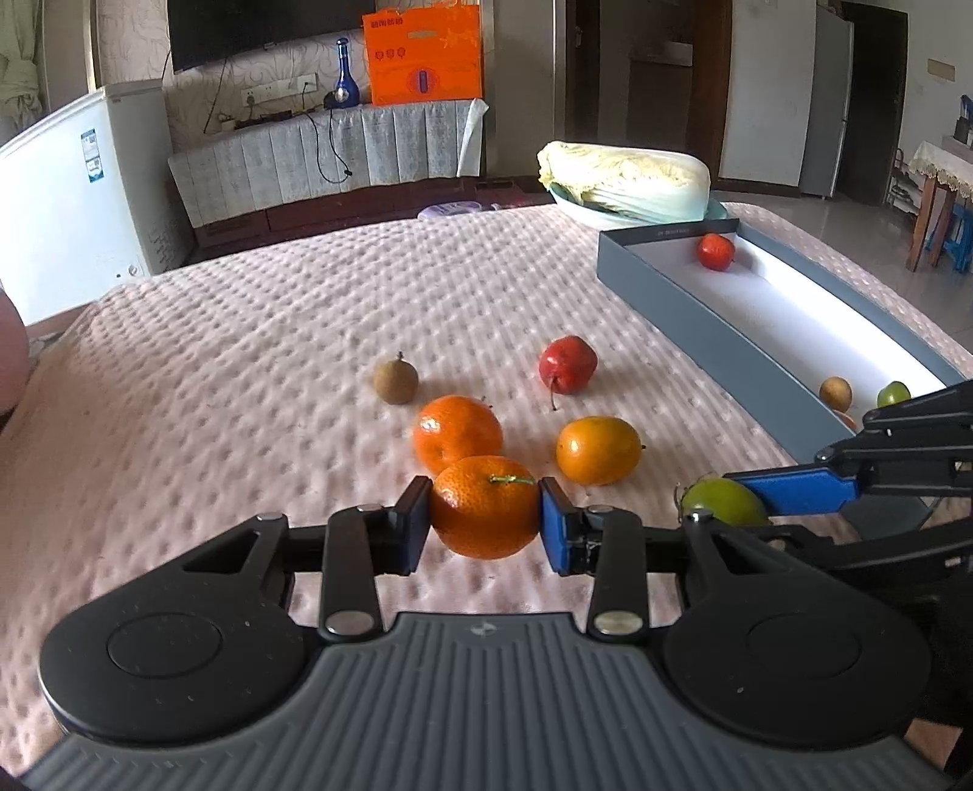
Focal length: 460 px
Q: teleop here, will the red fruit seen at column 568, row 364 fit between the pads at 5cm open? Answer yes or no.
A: yes
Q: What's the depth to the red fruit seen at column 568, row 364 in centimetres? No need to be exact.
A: It's about 24cm away.
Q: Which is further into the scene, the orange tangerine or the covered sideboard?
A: My answer is the covered sideboard.
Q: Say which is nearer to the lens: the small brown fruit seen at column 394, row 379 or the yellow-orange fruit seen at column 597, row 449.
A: That's the yellow-orange fruit.
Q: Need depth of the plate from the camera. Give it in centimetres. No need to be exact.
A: About 40cm from the camera.
